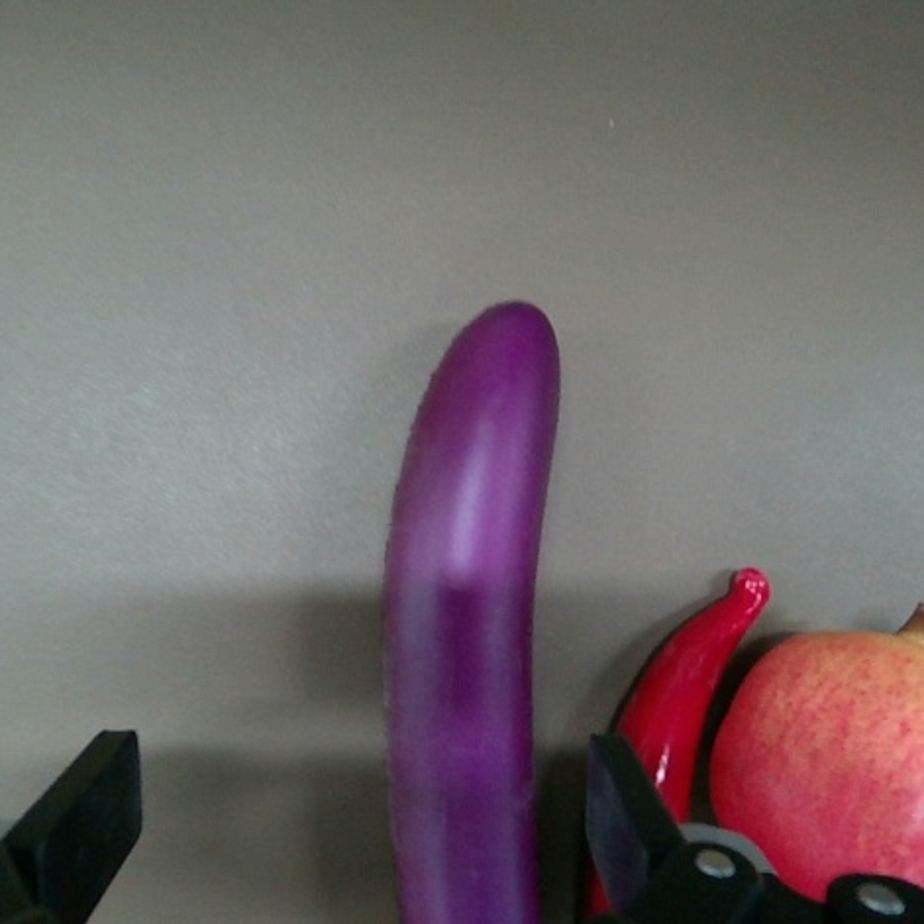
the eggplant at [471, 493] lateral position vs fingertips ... 0.9 inches right
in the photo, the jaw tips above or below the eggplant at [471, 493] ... Below
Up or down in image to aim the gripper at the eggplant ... Up
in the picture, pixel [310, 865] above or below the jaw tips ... Below
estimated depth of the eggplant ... 7.1 inches
